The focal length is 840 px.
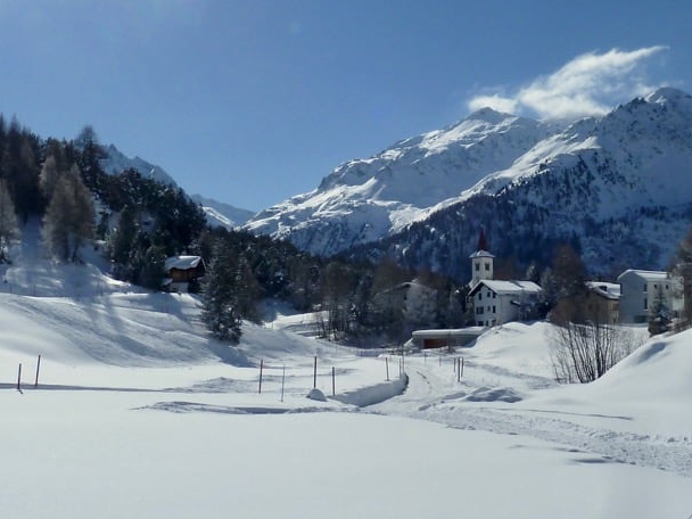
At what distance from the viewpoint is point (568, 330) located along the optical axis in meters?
55.7

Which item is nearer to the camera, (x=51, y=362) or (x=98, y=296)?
(x=51, y=362)

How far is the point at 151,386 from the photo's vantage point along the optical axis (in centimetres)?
3723

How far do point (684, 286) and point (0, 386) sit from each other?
57.7 metres

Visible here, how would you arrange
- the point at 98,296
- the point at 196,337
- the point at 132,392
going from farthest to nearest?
the point at 98,296, the point at 196,337, the point at 132,392

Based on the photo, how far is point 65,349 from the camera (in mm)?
51960

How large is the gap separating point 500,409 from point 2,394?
17.1 m

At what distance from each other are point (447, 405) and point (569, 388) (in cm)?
722

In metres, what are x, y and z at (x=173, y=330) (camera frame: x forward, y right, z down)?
(65.40, -12.66, 5.12)

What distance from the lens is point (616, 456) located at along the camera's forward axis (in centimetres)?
1806

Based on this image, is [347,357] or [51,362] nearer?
[51,362]

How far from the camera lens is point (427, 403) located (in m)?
37.0

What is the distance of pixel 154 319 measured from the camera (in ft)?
225

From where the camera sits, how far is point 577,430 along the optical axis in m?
24.1

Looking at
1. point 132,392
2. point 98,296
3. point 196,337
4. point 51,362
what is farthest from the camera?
point 98,296

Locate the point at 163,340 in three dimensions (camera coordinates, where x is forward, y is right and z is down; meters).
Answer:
(60.92, -12.47, 5.46)

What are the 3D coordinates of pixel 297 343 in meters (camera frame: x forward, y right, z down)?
(74.86, -3.97, 7.10)

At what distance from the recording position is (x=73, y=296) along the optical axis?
254ft

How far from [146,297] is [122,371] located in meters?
33.5

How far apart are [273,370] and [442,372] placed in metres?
12.8

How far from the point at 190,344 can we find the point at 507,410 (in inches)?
1425

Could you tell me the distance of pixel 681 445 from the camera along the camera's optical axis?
68.0 ft
